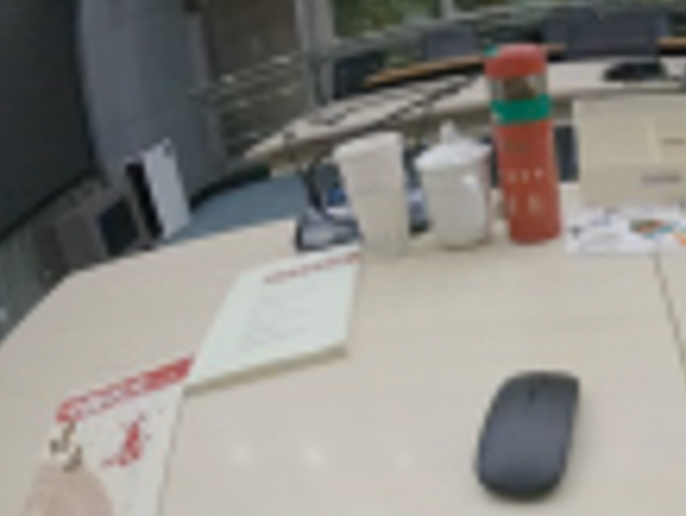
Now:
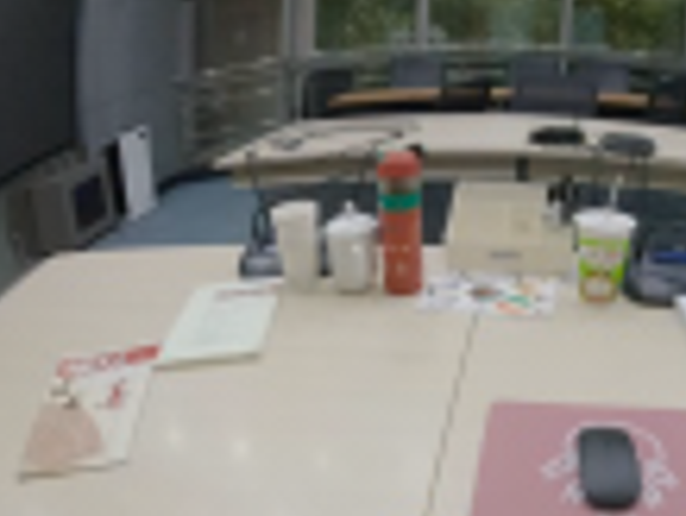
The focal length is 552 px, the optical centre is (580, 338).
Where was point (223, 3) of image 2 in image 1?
[230, 14]
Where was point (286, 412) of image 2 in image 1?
[412, 434]
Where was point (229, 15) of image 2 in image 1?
[239, 19]
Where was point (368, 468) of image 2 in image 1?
out of view
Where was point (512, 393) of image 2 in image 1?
out of view
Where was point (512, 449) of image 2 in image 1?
out of view
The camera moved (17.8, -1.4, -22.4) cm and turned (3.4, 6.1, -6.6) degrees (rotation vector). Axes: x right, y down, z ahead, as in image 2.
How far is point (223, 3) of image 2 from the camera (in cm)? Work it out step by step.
Match in image 1: (230, 14)
Lens distortion: too large to triangulate
Depth ≈ 386.0 cm
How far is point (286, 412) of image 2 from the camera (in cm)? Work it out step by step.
Match in image 1: (412, 434)
Lens distortion: too large to triangulate
Depth ≈ 57.6 cm
